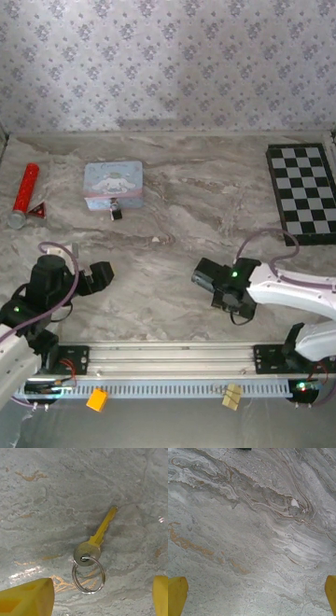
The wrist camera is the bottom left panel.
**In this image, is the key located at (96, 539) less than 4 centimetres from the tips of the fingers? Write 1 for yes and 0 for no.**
1

